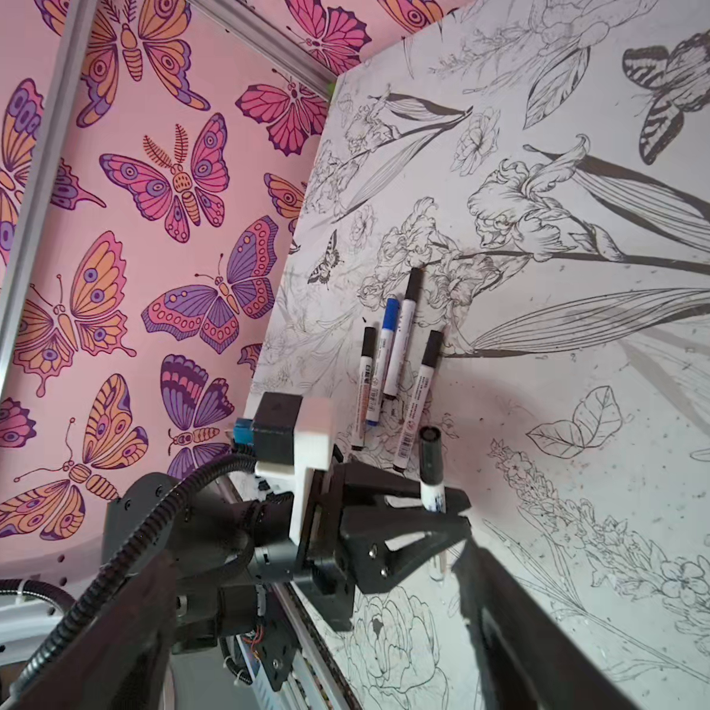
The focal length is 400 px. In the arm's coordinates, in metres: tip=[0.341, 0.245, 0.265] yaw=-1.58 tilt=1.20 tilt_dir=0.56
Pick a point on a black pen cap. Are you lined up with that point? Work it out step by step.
Black pen cap: at (428, 435)
Going straight down, the gripper lands at: (671, 553)
Offset right in the picture ≈ -0.060 m
Offset up in the picture ≈ 0.059 m
Picture right, in the arm's axes = (cos(yaw), sin(yaw)) = (cos(-1.58), sin(-1.58)) = (-0.009, -1.000)
Picture up, in the arm's axes = (-sin(yaw), cos(yaw)) = (1.000, -0.009)
Move = offset right × picture right + offset up × picture up = -0.060 × (-0.009, -1.000) + 0.059 × (1.000, -0.009) = (0.060, 0.059) m
Target = tip + move = (0.341, 0.245) + (0.060, 0.059) = (0.401, 0.304) m
Length of the move = √(0.060² + 0.059²) = 0.084 m
Lined up (within 0.02 m)? 0.084 ≥ 0.02, so no
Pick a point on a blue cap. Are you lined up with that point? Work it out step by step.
Blue cap: at (393, 302)
Going straight down, the gripper lands at: (671, 553)
Offset right in the picture ≈ -0.177 m
Offset up in the picture ≈ 0.240 m
Picture right, in the arm's axes = (cos(yaw), sin(yaw)) = (cos(-1.58), sin(-1.58)) = (-0.009, -1.000)
Picture up, in the arm's axes = (-sin(yaw), cos(yaw)) = (1.000, -0.009)
Move = offset right × picture right + offset up × picture up = -0.177 × (-0.009, -1.000) + 0.240 × (1.000, -0.009) = (0.242, 0.175) m
Target = tip + move = (0.341, 0.245) + (0.242, 0.175) = (0.583, 0.420) m
Length of the move = √(0.242² + 0.175²) = 0.299 m
Lined up (within 0.02 m)? 0.299 ≥ 0.02, so no
